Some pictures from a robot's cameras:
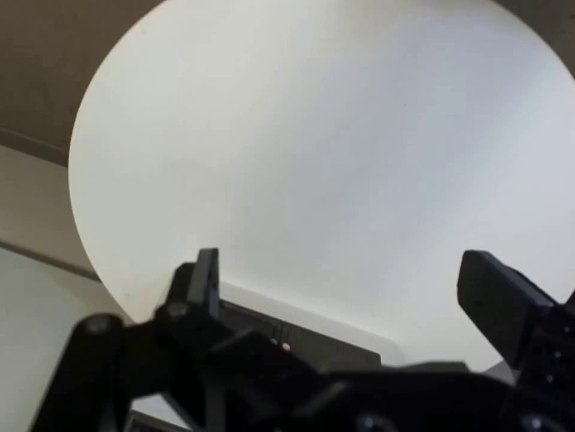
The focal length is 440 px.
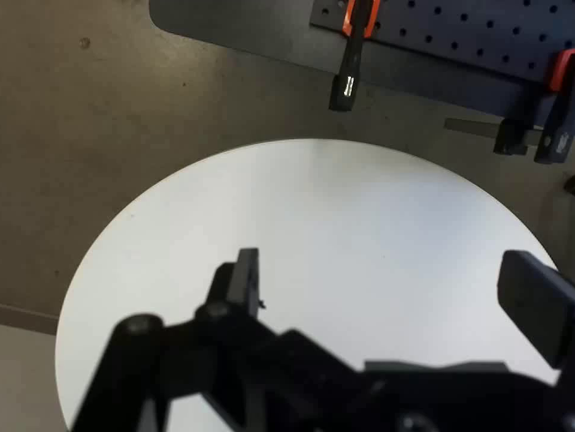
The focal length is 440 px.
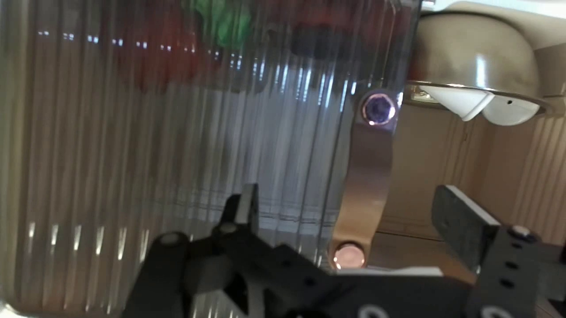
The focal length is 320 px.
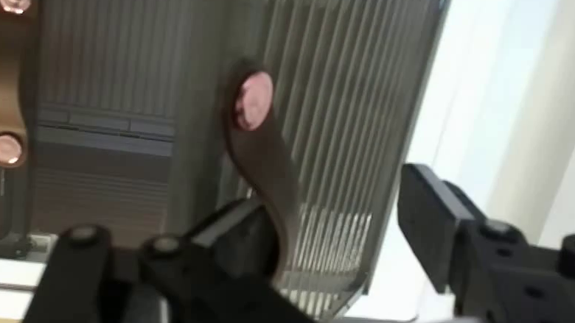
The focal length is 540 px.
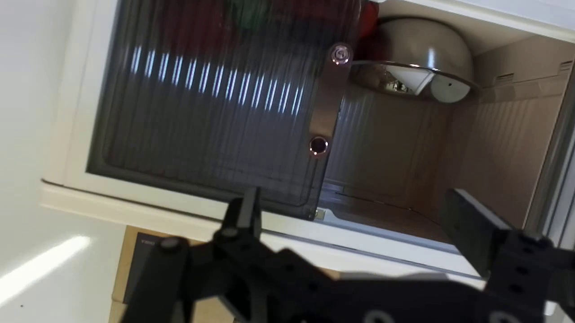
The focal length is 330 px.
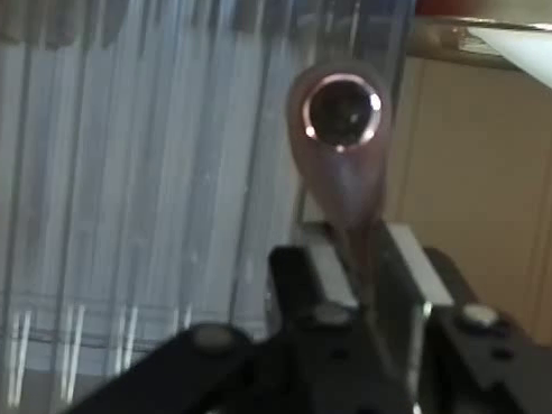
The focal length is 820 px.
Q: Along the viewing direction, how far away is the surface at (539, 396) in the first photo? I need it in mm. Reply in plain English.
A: About 84 mm from the camera.
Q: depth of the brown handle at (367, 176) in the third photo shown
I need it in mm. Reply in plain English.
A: Approximately 158 mm.
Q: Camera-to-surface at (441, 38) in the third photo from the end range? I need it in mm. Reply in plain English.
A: Roughly 274 mm from the viewpoint.
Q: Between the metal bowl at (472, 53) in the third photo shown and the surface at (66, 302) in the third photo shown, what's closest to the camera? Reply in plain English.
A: Going with the surface at (66, 302) in the third photo shown.
